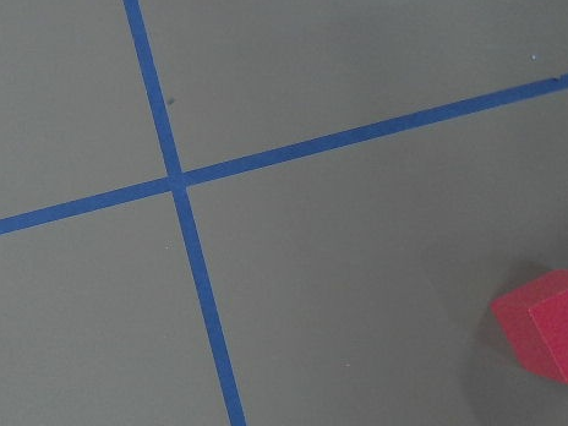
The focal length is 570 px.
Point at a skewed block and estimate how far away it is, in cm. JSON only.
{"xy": [551, 318], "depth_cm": 32.8}
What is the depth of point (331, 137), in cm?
38.5
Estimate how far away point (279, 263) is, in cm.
38.0
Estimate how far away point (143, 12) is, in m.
0.394
